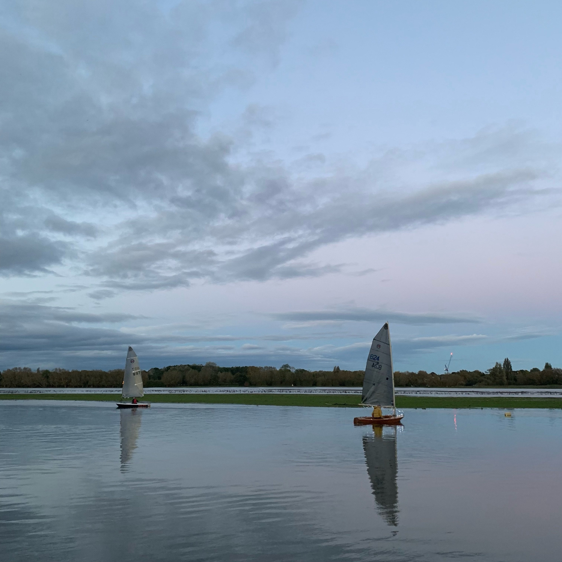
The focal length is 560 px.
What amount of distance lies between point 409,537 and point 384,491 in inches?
268

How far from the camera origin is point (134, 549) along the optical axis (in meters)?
15.6

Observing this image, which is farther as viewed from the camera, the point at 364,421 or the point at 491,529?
the point at 364,421

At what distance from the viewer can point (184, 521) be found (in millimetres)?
18406

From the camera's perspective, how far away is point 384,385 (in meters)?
56.7

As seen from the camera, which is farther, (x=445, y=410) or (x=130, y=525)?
(x=445, y=410)

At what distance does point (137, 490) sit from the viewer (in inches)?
925

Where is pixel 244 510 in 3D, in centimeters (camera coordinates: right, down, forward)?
(-130, 822, 2020)

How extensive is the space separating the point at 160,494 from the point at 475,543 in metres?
12.3

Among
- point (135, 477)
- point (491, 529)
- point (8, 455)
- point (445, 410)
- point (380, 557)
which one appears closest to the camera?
point (380, 557)

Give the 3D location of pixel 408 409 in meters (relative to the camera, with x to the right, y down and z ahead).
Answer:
(18.00, 18.16, 79.62)

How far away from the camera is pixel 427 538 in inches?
658

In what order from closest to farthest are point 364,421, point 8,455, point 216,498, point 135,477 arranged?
point 216,498
point 135,477
point 8,455
point 364,421

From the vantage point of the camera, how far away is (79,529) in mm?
17516

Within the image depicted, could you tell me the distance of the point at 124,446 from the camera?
38.4 metres

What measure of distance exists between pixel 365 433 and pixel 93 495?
98.2 feet

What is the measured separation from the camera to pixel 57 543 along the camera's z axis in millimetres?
16094

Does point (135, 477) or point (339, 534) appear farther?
point (135, 477)

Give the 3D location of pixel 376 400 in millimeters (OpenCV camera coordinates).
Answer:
(9739, 12171, 57375)

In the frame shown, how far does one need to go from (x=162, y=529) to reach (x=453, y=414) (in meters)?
58.9

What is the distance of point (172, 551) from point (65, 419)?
53.1 metres

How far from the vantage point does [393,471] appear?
93.3ft

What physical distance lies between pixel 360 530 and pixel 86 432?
37157 mm
